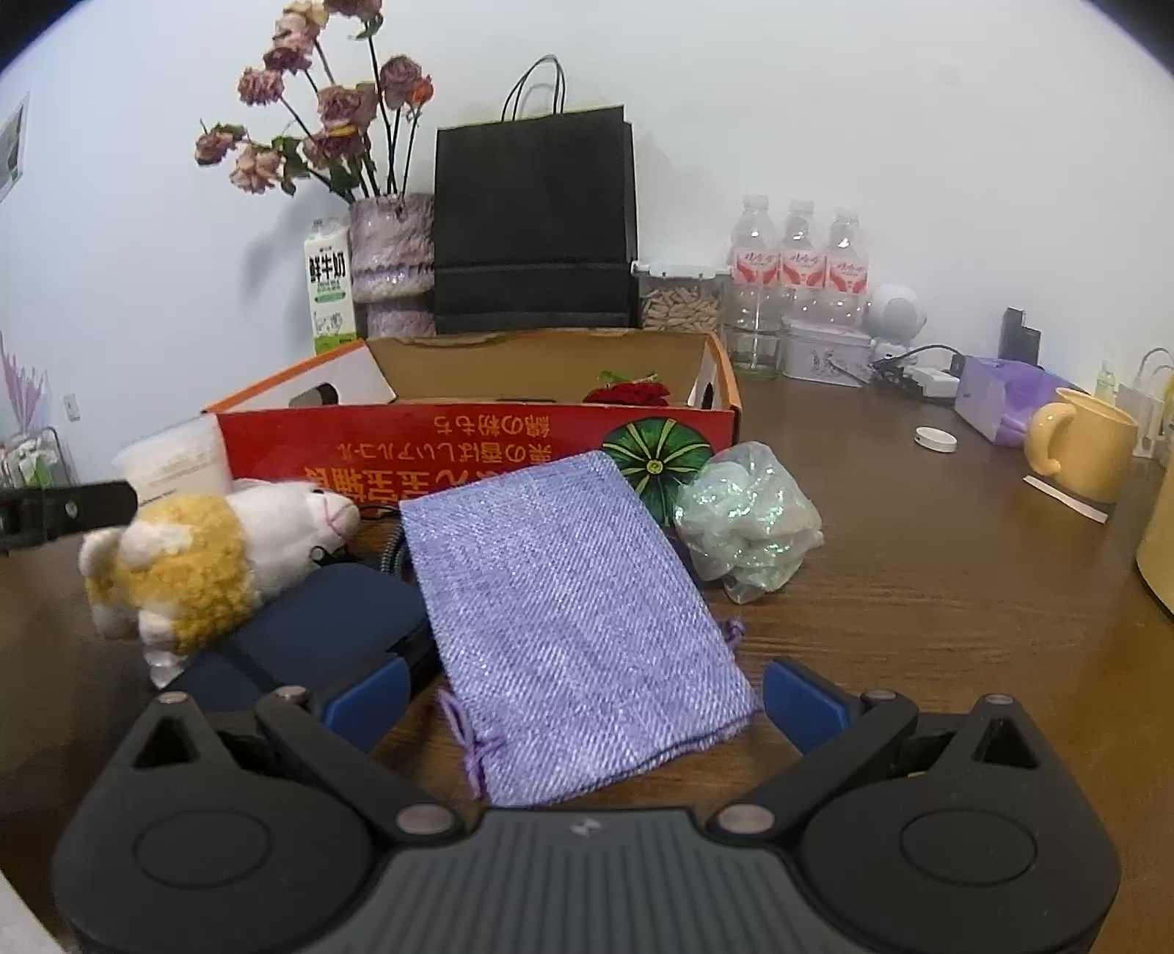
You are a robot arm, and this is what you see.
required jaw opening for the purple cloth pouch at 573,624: 9 centimeters
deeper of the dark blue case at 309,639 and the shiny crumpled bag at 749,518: The shiny crumpled bag
